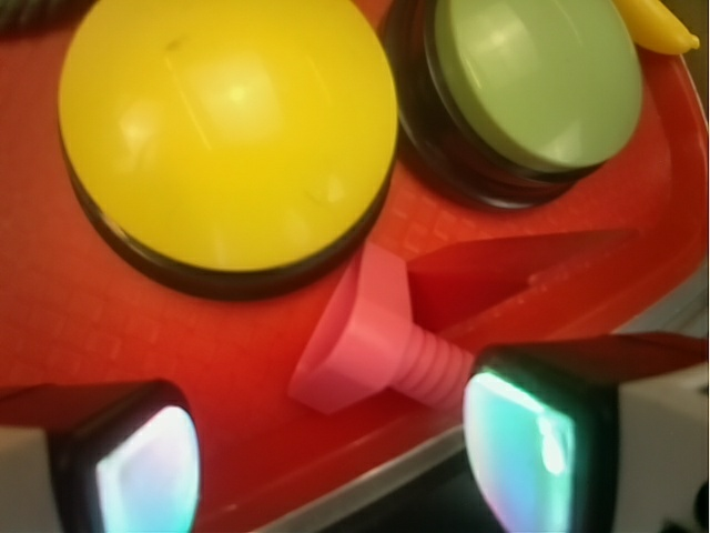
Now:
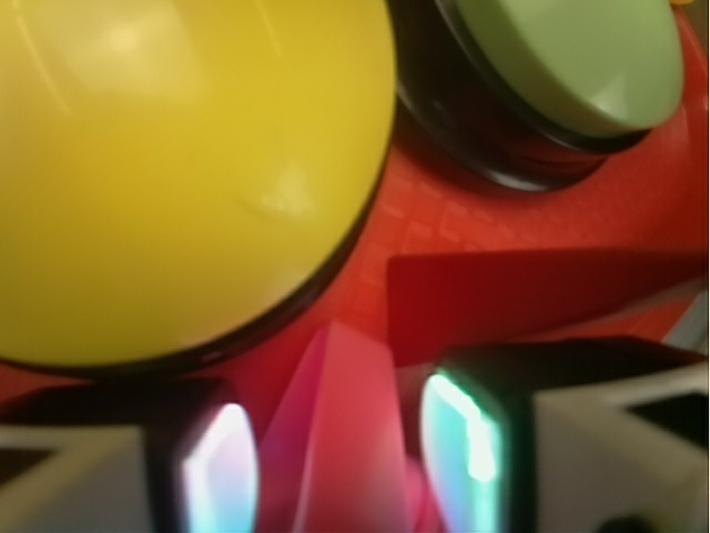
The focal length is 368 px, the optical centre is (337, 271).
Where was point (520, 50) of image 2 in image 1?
[482, 113]
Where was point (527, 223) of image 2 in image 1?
[504, 232]
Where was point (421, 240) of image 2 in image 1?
[418, 236]
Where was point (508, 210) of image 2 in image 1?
[489, 221]
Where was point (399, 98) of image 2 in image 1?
[408, 137]
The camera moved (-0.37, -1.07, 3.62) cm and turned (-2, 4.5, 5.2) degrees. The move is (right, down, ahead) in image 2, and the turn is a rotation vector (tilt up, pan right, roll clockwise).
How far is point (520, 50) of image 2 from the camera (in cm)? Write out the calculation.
Same point in image 1: (482, 113)
Lens distortion: too large to triangulate
Estimated depth ~ 5.6 cm
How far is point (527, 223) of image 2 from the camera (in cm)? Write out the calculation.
Same point in image 1: (504, 232)
Lens distortion: small
Corrected for the turn = (504, 232) rotated by (2, -4.5, -5.2) degrees = (466, 207)
Shift in x = 466 - 527 = -61 px
Pixels from centre = 466 - 337 = 129 px
Depth = (focal length * move right - pixels from centre * move ahead) / shift = (368 * (-0.37) - 129 * 3.62) / (-61) = (-136.16 - 466.98) / (-61) = -603.14 / (-61) = 9.9 cm
